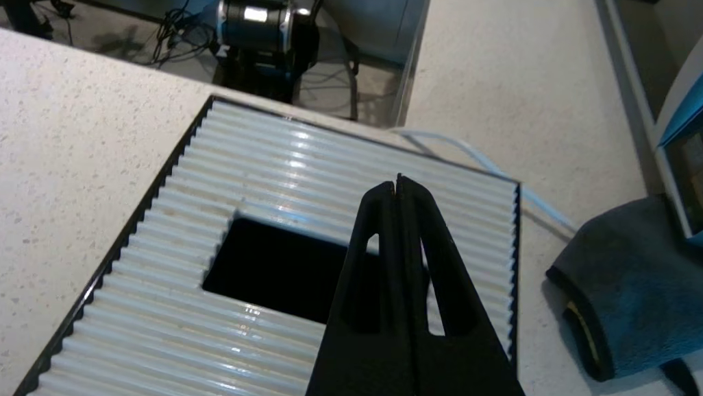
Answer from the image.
1. Estimate the camera's range to the black tissue box at (276,270). I need it in cm. No need to be exact.
15 cm
2. Check which of point (408,20) and point (531,331) is farther from the camera.
Point (408,20)
3. Which is closer: point (196,25), point (190,344)?
Point (190,344)
4. Say which is more distant from the camera: point (131,288) or point (636,261).
Point (636,261)
